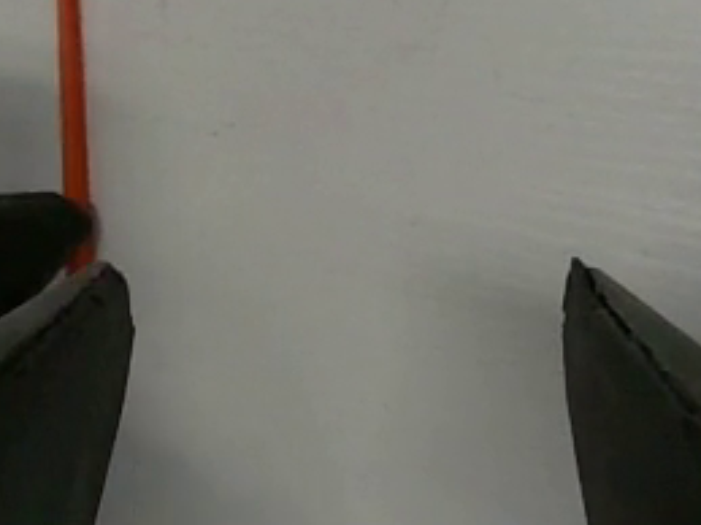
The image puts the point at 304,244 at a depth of 28.5cm.
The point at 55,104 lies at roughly 32.5cm from the camera.
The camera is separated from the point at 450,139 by 25.4cm.
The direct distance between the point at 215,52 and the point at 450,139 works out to 7.5cm.
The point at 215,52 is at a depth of 28.7cm.
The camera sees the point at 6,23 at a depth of 33.0cm.
